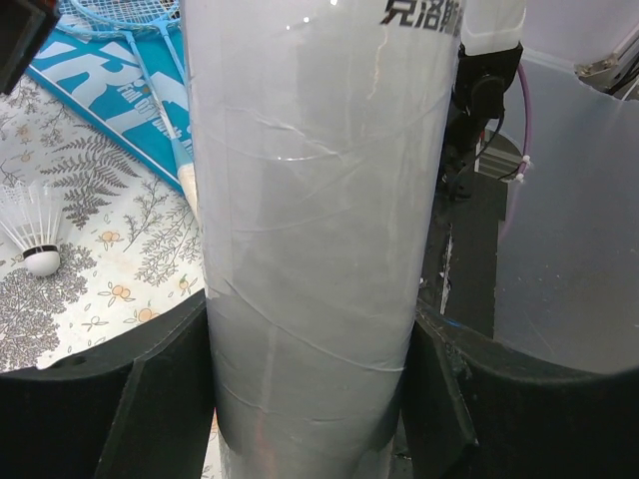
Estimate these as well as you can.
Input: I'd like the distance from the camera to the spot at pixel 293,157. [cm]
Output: 7.3 cm
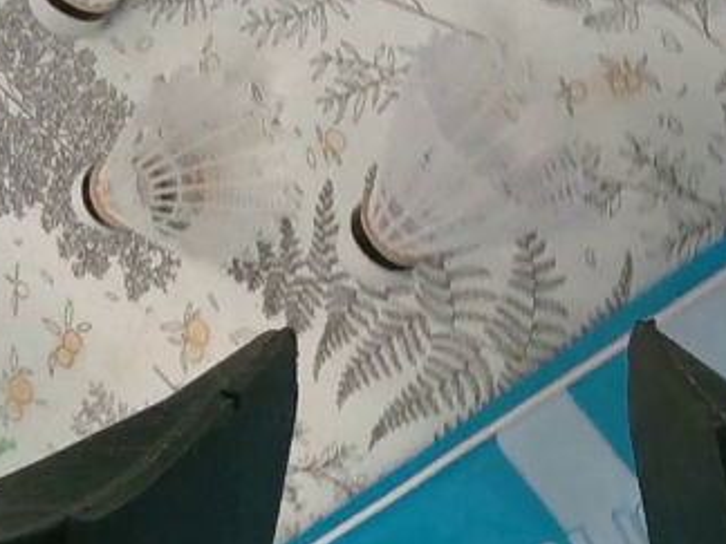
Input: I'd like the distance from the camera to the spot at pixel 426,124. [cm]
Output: 27.9 cm
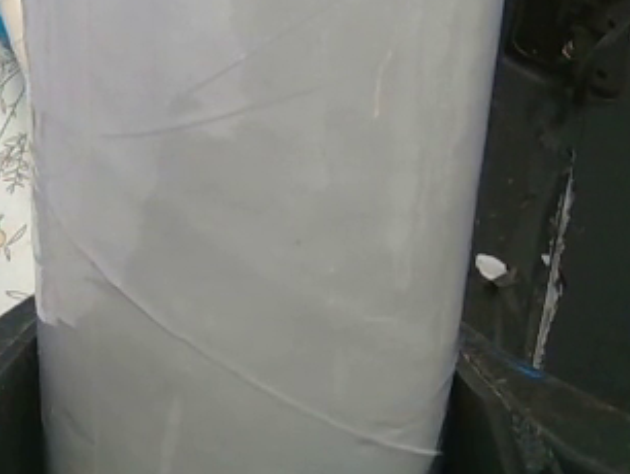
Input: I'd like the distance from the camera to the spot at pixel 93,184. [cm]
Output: 8.6 cm
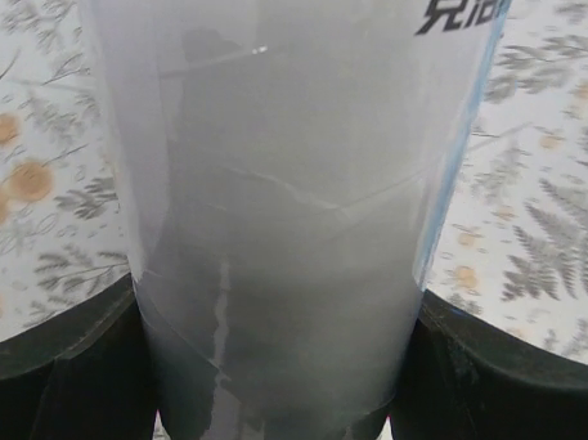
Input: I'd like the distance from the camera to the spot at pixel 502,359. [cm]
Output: 7.9 cm
